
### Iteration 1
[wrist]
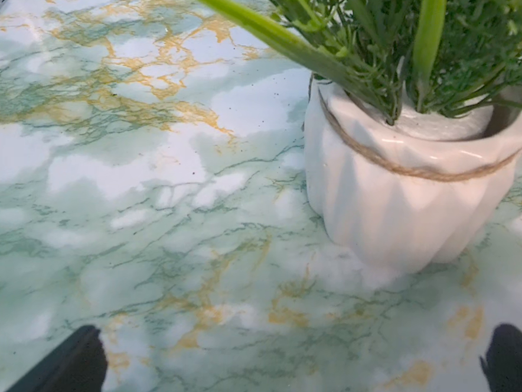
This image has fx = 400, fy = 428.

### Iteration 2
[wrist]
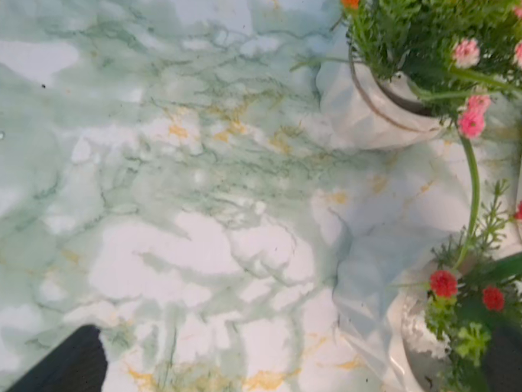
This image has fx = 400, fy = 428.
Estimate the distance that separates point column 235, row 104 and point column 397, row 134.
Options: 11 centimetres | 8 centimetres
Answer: 11 centimetres
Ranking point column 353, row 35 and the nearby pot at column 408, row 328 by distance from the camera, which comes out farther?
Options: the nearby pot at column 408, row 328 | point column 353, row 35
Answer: the nearby pot at column 408, row 328
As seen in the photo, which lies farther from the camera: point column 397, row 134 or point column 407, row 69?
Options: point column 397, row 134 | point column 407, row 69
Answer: point column 397, row 134
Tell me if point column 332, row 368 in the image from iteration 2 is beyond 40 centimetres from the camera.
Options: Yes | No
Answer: No
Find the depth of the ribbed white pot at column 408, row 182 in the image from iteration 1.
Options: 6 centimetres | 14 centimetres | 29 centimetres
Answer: 14 centimetres
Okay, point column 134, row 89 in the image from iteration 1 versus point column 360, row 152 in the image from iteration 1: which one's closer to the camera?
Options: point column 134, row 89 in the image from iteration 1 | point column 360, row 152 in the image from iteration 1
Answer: point column 360, row 152 in the image from iteration 1
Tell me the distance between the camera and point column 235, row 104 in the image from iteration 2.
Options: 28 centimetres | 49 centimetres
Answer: 28 centimetres
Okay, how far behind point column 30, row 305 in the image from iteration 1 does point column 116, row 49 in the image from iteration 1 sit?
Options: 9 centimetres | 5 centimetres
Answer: 9 centimetres
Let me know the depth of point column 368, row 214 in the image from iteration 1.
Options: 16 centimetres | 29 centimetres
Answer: 16 centimetres
